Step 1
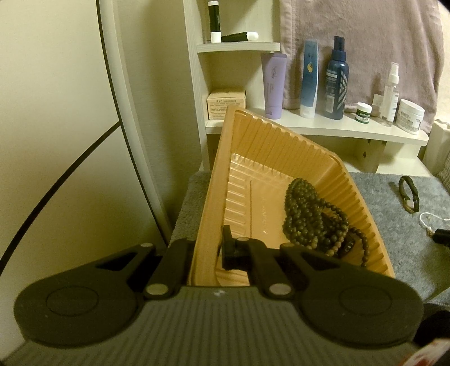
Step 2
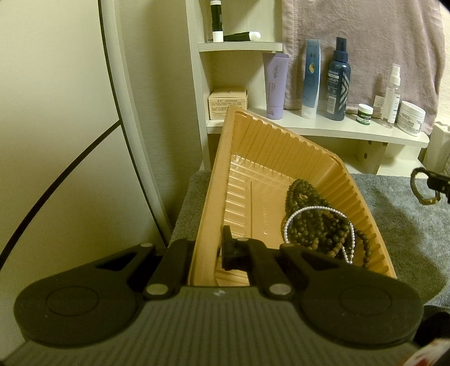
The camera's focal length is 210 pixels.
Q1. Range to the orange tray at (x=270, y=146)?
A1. roughly 301 mm

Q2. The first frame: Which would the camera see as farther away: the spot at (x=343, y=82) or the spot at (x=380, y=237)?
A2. the spot at (x=343, y=82)

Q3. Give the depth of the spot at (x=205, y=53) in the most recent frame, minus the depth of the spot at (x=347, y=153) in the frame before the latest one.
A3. -126 mm

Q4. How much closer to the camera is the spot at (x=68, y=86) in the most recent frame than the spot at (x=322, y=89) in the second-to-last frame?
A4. 94 mm

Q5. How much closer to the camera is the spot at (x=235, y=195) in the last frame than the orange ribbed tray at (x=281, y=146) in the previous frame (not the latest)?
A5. 55 mm

